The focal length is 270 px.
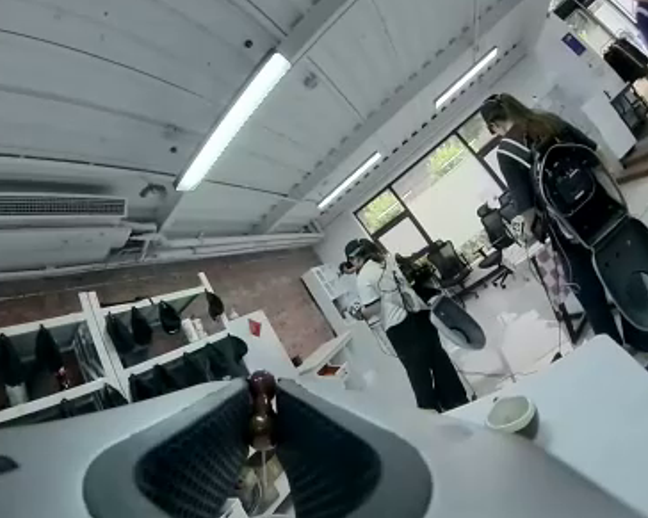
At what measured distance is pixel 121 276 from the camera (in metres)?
2.267

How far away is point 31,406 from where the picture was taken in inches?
29.41

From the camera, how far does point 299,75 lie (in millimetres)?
2151

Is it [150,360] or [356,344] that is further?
[356,344]

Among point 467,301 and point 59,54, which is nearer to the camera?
point 59,54

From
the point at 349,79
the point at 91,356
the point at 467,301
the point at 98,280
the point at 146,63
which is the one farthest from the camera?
the point at 467,301

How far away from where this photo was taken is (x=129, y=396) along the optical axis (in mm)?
1209

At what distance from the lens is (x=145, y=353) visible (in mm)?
1526

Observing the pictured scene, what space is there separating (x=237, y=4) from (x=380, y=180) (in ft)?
14.899

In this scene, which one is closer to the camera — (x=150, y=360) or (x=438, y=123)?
(x=150, y=360)

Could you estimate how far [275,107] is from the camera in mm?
2337

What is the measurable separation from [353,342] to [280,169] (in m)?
2.703

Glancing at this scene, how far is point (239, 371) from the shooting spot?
2025 millimetres

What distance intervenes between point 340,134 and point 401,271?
241.1 cm

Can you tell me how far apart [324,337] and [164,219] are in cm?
330.3

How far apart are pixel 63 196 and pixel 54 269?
0.774 metres

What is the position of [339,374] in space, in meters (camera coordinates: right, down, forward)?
(0.199, 1.288, 2.923)

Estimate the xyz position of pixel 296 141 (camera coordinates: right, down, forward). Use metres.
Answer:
(-0.295, -1.409, 3.057)

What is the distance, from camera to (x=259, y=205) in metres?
3.951

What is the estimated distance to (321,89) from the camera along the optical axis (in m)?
2.487

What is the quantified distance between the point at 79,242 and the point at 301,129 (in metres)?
2.584

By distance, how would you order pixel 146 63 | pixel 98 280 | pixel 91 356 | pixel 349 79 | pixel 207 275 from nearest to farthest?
pixel 146 63, pixel 91 356, pixel 98 280, pixel 349 79, pixel 207 275

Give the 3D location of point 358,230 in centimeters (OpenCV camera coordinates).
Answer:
(70.9, -57.4, 551.2)
